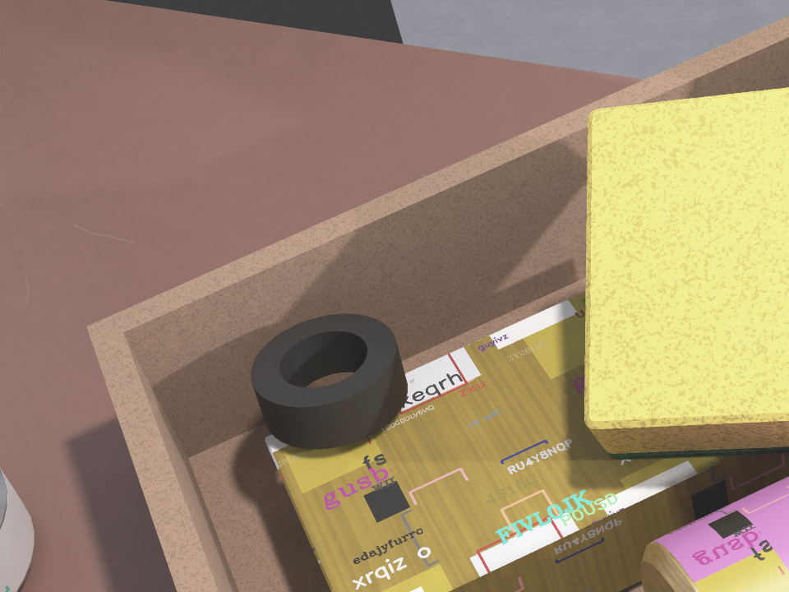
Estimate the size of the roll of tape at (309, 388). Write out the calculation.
Actual span ≈ 5.2 cm
Opposite edges: (259, 405), (400, 358)
Span in the image = √((400 - 259)² + (405 - 358)²) = 149 px
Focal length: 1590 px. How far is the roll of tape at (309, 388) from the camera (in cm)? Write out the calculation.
Distance = focal length · actual span / span in the image = 1590 · 5.2 / 149 = 55.5 cm
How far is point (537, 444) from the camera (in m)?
0.532
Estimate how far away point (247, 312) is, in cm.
58.9
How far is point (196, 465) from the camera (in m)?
0.618
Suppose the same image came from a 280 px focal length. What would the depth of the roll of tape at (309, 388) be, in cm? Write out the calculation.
Distance = focal length · actual span / span in the image = 280 · 5.2 / 149 = 9.8 cm
